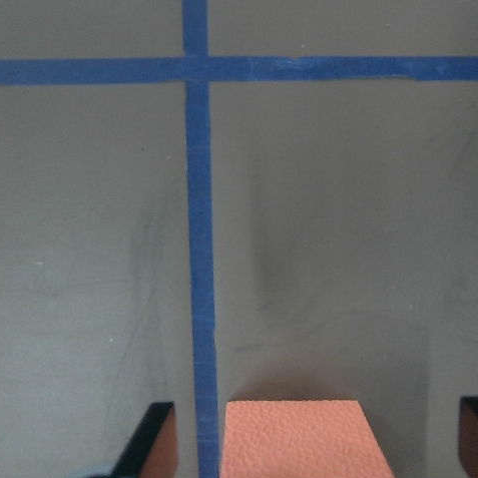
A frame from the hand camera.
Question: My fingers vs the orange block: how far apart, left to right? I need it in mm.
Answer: 13 left

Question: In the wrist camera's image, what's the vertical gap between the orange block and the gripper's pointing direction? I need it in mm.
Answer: 19 down

